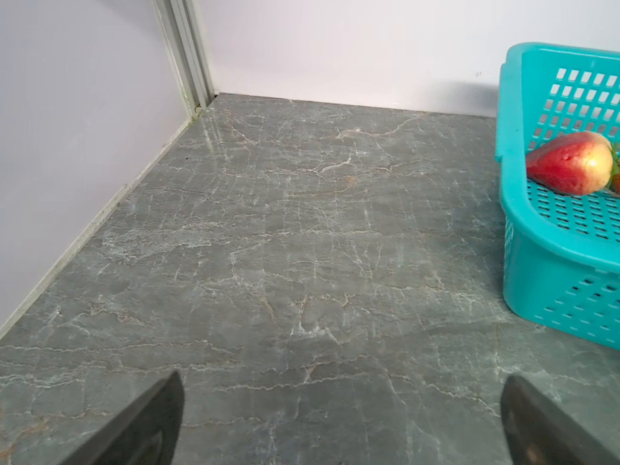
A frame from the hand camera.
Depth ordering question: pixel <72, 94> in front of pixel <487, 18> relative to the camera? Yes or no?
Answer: Yes.
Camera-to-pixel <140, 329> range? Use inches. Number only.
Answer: 9.7
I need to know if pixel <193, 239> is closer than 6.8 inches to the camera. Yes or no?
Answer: No.
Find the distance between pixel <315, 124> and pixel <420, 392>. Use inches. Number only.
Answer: 12.5
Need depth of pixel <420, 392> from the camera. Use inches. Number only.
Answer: 8.0
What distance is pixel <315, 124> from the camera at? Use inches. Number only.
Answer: 16.4
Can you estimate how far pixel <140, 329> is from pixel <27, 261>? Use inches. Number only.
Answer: 4.5
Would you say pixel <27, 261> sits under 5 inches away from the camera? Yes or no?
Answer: No.
